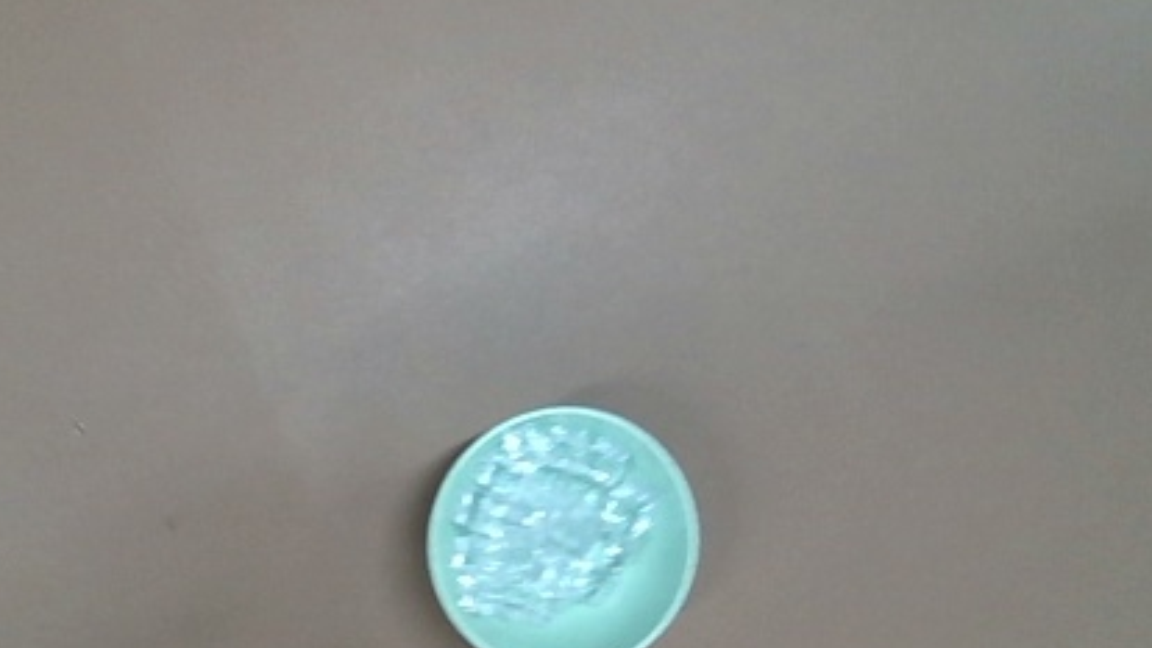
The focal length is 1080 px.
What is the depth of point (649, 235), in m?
0.590
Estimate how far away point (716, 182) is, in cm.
59.3
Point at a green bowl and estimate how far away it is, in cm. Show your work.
Pixel: (585, 641)
Endpoints: (427, 542), (697, 542)
Size in the image = 697 - 427 = 270 px
Physical size: about 13.6 cm
Distance from the camera = focal length * physical size / size in the image = 1080 * 13.6 / 270 = 54.4 cm
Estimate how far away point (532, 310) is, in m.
0.585
